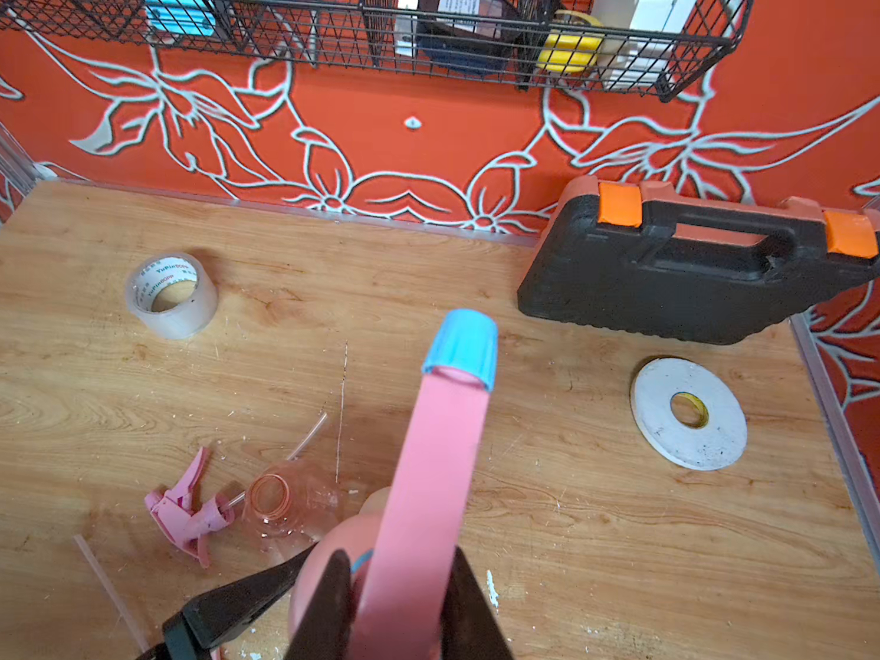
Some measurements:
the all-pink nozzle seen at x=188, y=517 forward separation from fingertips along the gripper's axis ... 21 centimeters
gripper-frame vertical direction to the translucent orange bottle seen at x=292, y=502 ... down
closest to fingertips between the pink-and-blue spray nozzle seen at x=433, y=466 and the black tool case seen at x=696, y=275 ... the pink-and-blue spray nozzle
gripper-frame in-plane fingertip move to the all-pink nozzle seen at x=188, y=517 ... 21 centimeters to the left, 23 centimeters down
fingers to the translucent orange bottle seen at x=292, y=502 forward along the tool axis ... 16 centimeters
